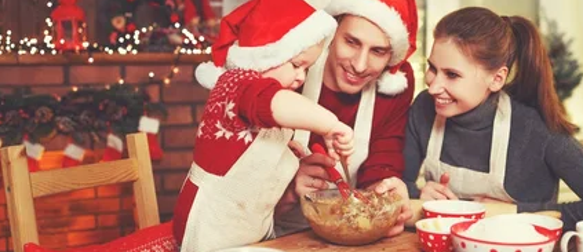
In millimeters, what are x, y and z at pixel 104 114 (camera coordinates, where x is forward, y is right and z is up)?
(3259, -712, 42)

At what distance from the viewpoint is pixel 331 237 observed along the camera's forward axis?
1525 mm

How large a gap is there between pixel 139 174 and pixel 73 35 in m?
1.44

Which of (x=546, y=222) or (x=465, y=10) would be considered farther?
(x=465, y=10)

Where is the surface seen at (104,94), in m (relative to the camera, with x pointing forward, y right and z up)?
(3.24, -0.71, 0.12)

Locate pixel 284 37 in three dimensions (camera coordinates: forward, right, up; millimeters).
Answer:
(1740, -14, 179)

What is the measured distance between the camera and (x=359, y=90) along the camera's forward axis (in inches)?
80.6

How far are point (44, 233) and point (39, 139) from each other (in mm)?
520

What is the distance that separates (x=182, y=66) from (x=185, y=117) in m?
0.21

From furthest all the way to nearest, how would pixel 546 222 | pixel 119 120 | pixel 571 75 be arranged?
pixel 571 75 → pixel 119 120 → pixel 546 222

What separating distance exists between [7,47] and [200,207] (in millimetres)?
1918

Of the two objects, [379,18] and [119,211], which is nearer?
[379,18]

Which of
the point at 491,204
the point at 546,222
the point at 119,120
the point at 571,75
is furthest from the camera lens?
the point at 571,75

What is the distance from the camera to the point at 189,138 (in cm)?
345

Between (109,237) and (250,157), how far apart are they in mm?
2134

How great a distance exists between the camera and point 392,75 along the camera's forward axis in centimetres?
209

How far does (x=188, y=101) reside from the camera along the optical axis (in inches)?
134

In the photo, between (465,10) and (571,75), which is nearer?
(465,10)

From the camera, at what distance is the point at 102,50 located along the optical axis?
10.9 ft

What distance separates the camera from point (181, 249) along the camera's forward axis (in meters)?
1.69

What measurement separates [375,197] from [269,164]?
21cm

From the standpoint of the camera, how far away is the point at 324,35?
5.78 feet

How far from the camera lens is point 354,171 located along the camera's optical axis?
213cm
